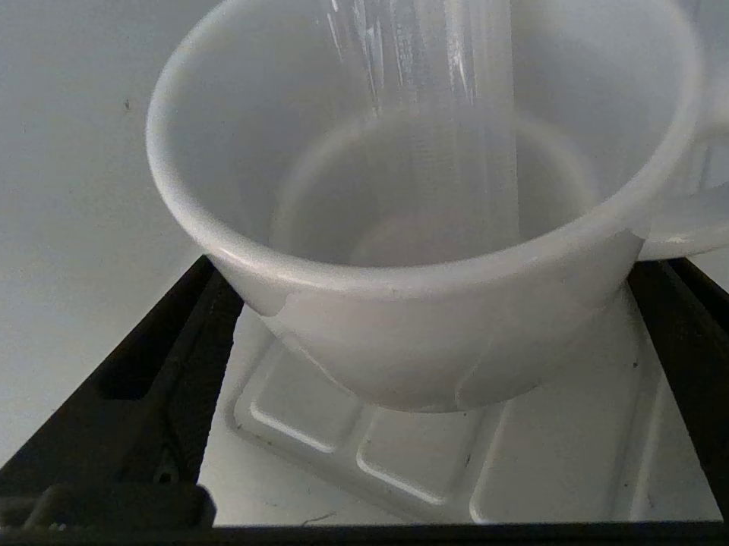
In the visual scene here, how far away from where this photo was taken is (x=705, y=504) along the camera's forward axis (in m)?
0.107

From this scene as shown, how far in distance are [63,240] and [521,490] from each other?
162mm

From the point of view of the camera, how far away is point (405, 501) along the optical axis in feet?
0.402

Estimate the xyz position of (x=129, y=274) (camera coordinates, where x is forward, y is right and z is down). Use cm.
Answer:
(16.2, -7.4, 0.1)

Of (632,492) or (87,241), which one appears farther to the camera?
(87,241)

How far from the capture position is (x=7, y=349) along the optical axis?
0.511 ft

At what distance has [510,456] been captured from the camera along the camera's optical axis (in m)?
0.122

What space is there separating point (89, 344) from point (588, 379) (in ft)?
0.468

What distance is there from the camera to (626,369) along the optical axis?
12.5 centimetres

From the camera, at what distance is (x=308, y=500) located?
12.8 centimetres

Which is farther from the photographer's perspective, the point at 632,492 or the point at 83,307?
the point at 83,307

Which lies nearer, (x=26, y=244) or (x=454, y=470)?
(x=454, y=470)

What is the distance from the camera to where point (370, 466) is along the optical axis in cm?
12.9

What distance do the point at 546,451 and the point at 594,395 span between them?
0.065ft

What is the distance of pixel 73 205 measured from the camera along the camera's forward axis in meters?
0.175

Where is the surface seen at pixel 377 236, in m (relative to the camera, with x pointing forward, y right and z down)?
(0.145, 0.004, -0.011)

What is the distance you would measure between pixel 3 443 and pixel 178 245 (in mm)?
71

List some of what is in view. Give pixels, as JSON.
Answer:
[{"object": "cup", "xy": [403, 333]}]
